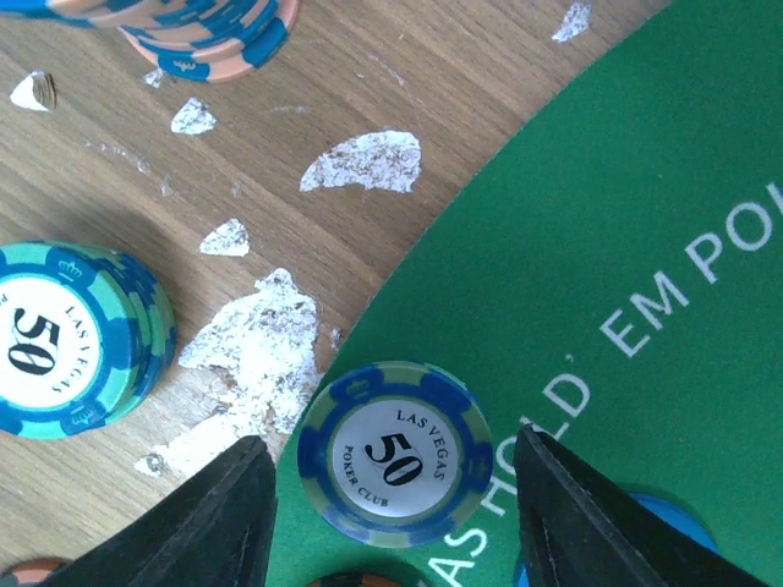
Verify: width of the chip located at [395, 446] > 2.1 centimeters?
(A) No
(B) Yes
(B)
